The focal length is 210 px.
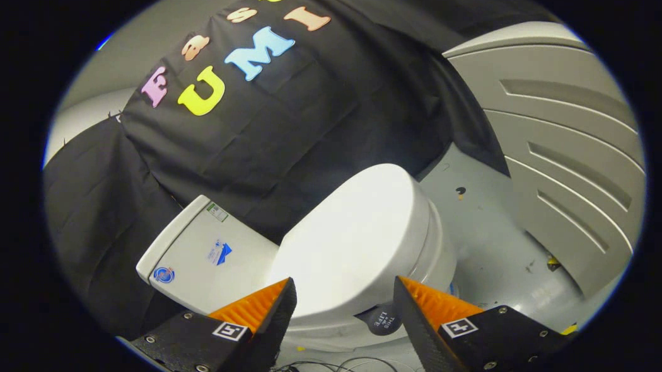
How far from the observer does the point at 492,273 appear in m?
0.36

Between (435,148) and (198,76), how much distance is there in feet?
5.01

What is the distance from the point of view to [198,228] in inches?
17.26

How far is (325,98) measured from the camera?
965mm

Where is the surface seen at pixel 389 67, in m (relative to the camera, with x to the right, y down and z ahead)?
(0.299, -0.752, 0.925)

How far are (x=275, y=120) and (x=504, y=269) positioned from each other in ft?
3.79

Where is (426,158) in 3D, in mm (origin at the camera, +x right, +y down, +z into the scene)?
(540, -188, 1081)

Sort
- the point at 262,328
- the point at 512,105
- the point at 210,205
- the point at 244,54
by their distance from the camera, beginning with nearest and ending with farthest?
the point at 262,328, the point at 512,105, the point at 210,205, the point at 244,54

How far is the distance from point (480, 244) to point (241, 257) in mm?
660

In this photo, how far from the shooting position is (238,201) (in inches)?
42.58

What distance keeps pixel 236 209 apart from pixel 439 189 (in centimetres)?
106.0

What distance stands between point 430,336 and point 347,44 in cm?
126.5

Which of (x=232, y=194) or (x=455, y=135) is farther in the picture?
(x=232, y=194)

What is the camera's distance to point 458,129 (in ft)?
2.90

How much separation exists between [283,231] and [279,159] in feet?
1.53

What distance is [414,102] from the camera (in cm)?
98.4

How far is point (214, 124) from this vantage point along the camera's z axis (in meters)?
0.98

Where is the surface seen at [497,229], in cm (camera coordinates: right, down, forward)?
(49.0, 14.3, 45.5)

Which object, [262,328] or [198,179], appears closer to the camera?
[262,328]

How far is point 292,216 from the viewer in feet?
3.69

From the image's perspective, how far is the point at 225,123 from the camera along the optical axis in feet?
3.21

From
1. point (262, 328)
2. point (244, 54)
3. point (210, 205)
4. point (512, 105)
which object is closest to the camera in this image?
point (262, 328)

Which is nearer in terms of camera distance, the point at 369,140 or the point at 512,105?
the point at 512,105
